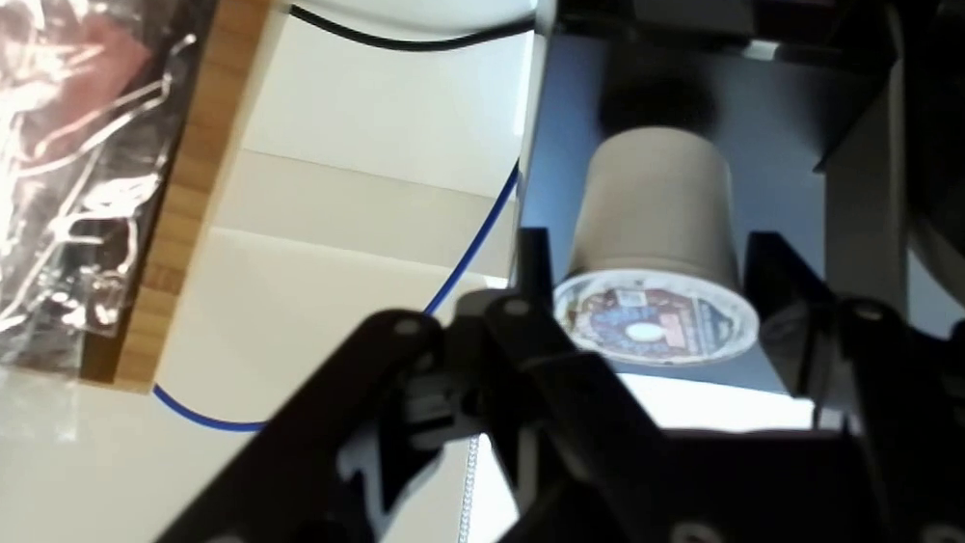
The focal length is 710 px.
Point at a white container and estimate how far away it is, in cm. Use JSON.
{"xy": [652, 308], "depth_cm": 15.6}
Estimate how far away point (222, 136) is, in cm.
13.1
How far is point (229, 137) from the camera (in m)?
0.131
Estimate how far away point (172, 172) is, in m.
0.133
